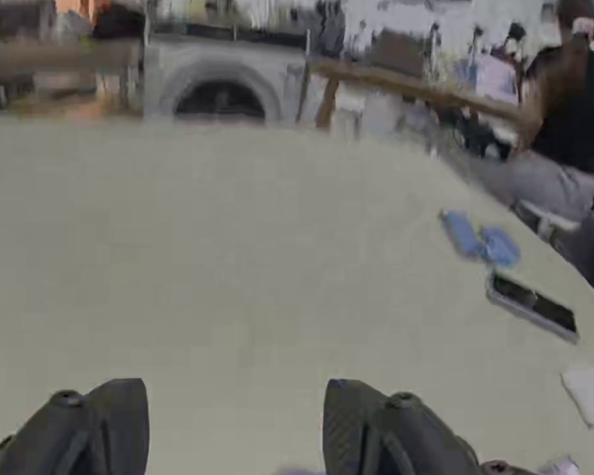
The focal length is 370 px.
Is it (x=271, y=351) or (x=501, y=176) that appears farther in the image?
(x=501, y=176)

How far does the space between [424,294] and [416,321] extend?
0.055 meters

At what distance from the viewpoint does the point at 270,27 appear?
3.778 ft

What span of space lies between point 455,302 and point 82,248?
443mm

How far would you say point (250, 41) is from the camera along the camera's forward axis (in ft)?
3.789

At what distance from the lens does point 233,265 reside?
408mm

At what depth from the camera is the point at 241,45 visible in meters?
1.155

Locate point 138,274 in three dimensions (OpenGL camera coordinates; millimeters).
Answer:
(-164, -40, -359)

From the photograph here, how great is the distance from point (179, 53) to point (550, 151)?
1.417 metres

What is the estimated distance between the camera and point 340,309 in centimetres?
38.0

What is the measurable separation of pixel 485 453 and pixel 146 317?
0.319m

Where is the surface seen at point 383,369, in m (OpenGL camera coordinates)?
(0.080, -0.118, -0.317)

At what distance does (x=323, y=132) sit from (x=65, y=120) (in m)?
0.711

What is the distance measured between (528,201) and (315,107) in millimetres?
900

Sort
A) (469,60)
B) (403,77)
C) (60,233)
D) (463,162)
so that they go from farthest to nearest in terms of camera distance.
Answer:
(463,162) → (469,60) → (403,77) → (60,233)

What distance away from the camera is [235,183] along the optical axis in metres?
0.599

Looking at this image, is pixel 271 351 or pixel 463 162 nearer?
pixel 271 351

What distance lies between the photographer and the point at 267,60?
1199mm

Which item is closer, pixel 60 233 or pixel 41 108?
pixel 60 233

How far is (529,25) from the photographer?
15.504 feet

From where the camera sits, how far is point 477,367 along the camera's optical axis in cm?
33.6

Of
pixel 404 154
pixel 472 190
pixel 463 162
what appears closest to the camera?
pixel 472 190

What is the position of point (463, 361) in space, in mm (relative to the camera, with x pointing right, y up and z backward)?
(171, -124, -342)
